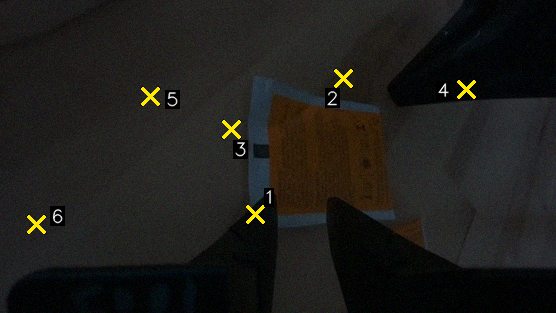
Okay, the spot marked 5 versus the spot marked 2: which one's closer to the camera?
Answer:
The spot marked 5.
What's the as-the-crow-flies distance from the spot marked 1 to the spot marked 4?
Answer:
0.136 m.
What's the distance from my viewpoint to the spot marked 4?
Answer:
0.150 m.
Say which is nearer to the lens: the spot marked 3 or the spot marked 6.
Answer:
The spot marked 6.
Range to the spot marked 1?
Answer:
0.087 m.
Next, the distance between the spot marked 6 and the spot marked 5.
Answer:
0.057 m.
